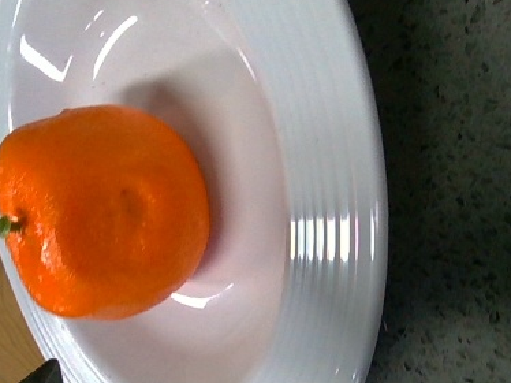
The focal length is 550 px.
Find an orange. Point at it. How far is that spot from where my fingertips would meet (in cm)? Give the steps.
Where the fingertips would meet: at (273, 373), depth ≈ 10.0 cm
Orange: at (104, 209), depth ≈ 15.7 cm
Ahead = object depth - fingertip depth = 15.7 - 10.0 = 5.7 cm
Right of the fingertips ≈ -4.4 cm
Down from the fingertips ≈ -3.4 cm
Straight-line distance = √(ahead² + right² + down²) = √(5.7² + (-4.4)² + (-3.4)²) = 8.0 cm
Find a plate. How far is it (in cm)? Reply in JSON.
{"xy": [339, 246], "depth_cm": 11.6}
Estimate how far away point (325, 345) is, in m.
0.127
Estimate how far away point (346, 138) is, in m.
0.108
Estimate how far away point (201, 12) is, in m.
0.163
